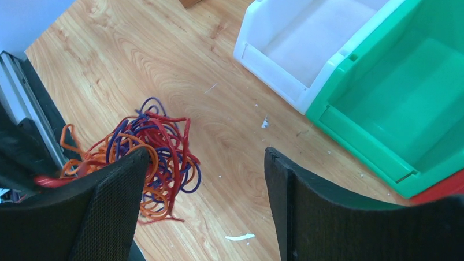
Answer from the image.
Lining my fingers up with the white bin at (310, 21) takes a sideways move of 13.2 centimetres right.
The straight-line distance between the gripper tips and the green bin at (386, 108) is 23.6 centimetres.
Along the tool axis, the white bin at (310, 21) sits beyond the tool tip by 24.0 centimetres.
